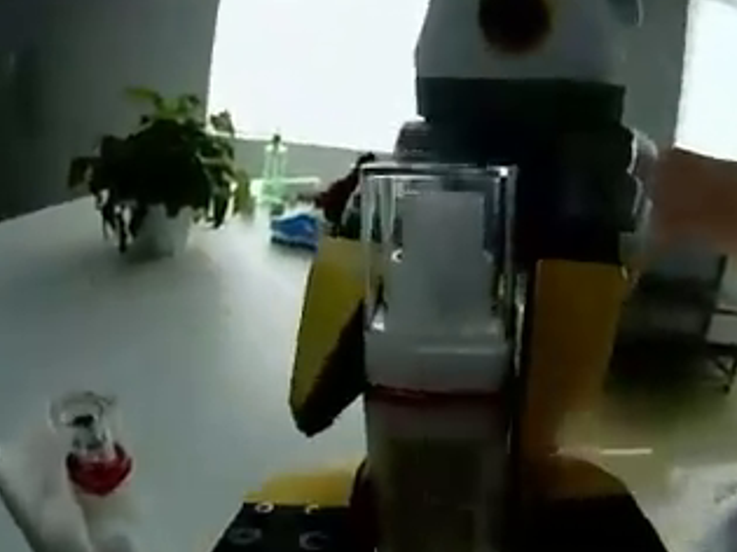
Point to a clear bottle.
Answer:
(438, 464)

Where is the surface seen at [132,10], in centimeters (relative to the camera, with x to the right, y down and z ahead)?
(-136.8, -142.4, 225.0)

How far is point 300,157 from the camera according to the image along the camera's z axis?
244.0cm

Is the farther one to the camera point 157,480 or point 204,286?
point 204,286

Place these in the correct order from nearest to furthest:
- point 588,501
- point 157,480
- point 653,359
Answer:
point 588,501 < point 157,480 < point 653,359

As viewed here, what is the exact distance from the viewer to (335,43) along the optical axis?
227.3cm

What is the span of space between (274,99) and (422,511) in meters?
2.535

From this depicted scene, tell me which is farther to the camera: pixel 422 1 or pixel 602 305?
pixel 422 1

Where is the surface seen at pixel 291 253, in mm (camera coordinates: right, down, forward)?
(-176, -49, 1119)

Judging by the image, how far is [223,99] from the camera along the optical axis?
2421 millimetres

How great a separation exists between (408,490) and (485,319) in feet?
0.130

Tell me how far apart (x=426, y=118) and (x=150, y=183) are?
2.874 ft

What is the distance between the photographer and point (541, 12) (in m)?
0.146

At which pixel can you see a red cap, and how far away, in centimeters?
(104, 473), 25.4 centimeters

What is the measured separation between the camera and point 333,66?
2312 millimetres

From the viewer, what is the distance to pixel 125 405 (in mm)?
519

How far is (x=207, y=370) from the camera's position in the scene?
619 mm

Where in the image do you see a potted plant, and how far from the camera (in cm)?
(160, 171), 91.3 cm

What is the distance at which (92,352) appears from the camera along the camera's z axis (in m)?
0.613

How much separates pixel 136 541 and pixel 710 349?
302.5 centimetres
